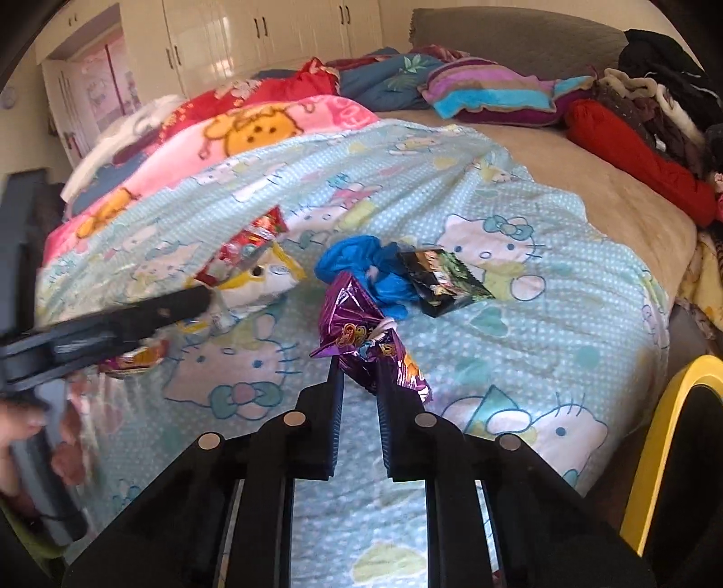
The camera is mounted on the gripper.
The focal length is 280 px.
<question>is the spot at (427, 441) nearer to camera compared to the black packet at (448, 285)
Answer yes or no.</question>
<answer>Yes</answer>
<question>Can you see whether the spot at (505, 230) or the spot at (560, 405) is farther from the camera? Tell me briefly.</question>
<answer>The spot at (505, 230), by depth.</answer>
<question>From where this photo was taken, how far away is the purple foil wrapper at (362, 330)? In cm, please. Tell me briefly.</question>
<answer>Maybe 13.6 centimetres.</answer>
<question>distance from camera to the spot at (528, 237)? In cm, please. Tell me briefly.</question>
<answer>Maybe 21.7 centimetres.</answer>
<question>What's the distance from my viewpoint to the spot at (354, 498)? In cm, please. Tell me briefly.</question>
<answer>11.2 centimetres.</answer>
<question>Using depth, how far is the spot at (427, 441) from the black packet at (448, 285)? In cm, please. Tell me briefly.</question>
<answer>roughly 11.9 centimetres</answer>
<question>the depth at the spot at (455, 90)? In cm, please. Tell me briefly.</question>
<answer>It's 47.3 centimetres away.</answer>
